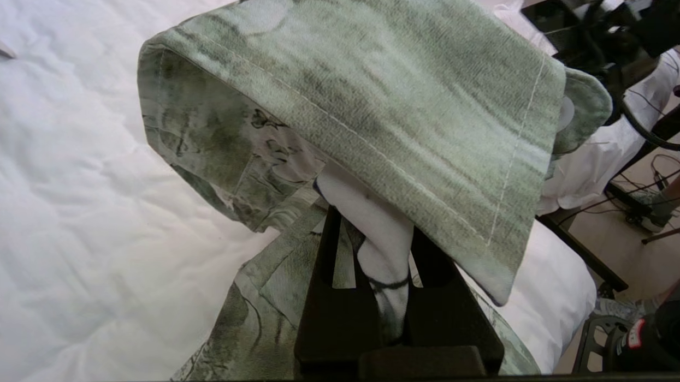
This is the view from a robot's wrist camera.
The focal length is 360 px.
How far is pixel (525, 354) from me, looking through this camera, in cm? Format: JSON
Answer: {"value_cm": 43.1}
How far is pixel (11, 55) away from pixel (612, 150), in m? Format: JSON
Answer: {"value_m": 1.237}
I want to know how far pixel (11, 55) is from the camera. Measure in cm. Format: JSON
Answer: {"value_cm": 48.9}
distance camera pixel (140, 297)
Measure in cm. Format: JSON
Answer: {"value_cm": 37.2}
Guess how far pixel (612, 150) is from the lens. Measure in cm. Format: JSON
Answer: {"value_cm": 90.0}
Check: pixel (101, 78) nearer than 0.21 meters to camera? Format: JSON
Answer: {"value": false}
